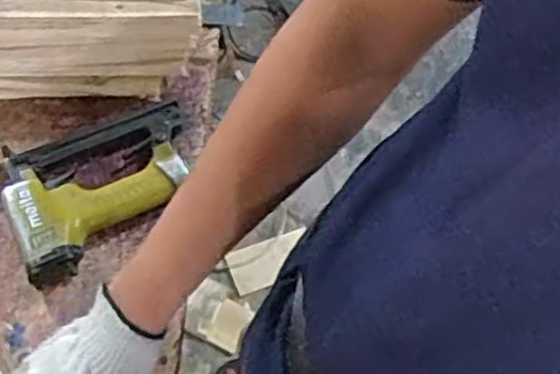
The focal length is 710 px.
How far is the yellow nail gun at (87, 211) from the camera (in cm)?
65.9
